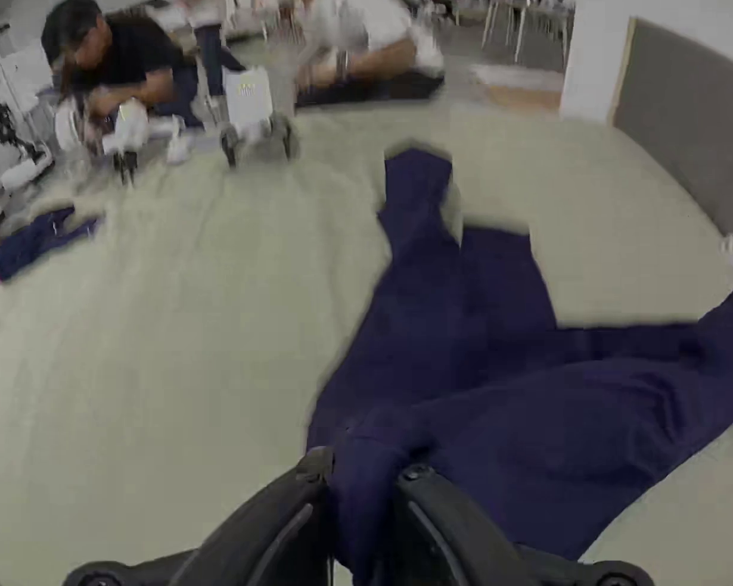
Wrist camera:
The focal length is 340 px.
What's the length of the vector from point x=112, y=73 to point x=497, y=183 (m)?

1.316 meters

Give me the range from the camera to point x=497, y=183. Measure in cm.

58.1 centimeters

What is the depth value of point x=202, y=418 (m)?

0.328 meters

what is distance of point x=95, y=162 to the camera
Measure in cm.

86.7 centimeters

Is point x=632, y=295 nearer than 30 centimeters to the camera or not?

nope

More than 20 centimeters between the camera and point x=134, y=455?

yep

